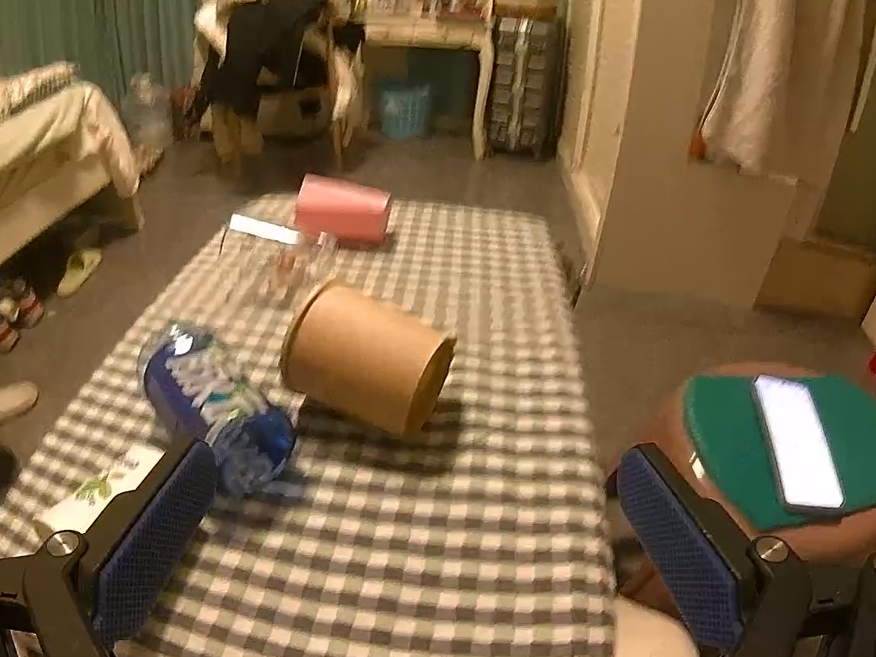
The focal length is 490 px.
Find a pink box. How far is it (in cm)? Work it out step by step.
Pixel: (342, 209)
Edge pixels: (297, 201), (389, 218)
Size in the image = sqrt((389 - 297)^2 + (218 - 201)^2) = 94 px
Real size: about 10.0 cm
Depth = focal length * real size / size in the image = 490 * 10.0 / 94 = 52.1 cm
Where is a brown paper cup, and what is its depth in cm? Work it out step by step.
Pixel: (355, 355)
Edge pixels: (341, 412), (390, 304)
Size in the image = sqrt((390 - 341)^2 + (412 - 304)^2) = 119 px
Real size: about 7.3 cm
Depth = focal length * real size / size in the image = 490 * 7.3 / 119 = 30.1 cm
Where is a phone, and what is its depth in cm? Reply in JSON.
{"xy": [804, 468], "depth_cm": 30.7}
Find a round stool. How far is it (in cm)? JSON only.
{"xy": [669, 432], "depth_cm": 39.1}
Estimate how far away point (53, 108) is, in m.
1.043
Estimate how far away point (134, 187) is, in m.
1.494
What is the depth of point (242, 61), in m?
1.466
